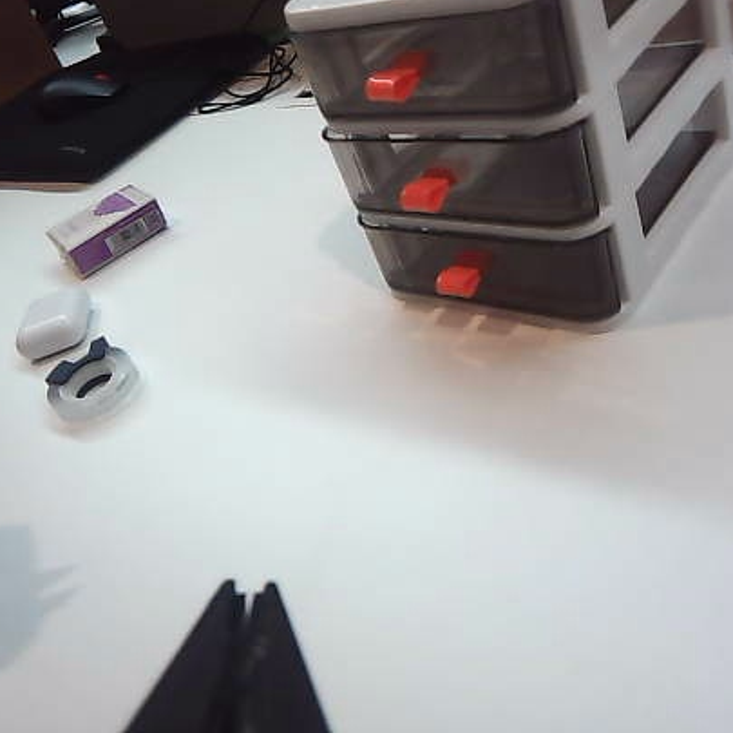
Please estimate how far the red-orange handle lies ahead of the gripper tips along its pointing axis.
Options: 0.172 metres | 0.391 metres | 0.259 metres | 0.114 metres
-> 0.259 metres
Is the gripper's aim off the red-orange handle by no more than 0.03 metres?
Options: No | Yes
-> No
